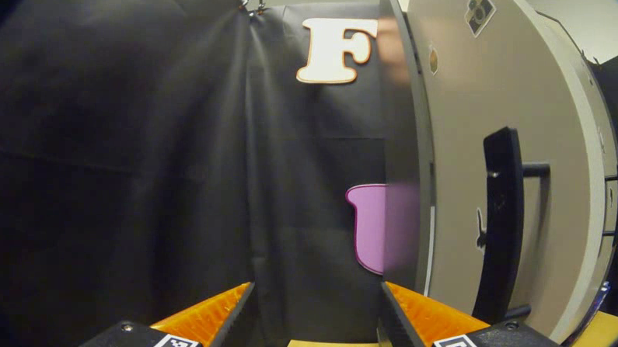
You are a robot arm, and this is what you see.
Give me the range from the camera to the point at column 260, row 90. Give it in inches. 28.6 inches
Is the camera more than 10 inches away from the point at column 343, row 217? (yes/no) yes
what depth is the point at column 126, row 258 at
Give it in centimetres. 27.7 centimetres
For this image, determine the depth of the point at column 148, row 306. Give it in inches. 11.4 inches
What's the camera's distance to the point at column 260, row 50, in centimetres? 74.2 centimetres
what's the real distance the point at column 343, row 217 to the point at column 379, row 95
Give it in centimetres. 42.0 centimetres
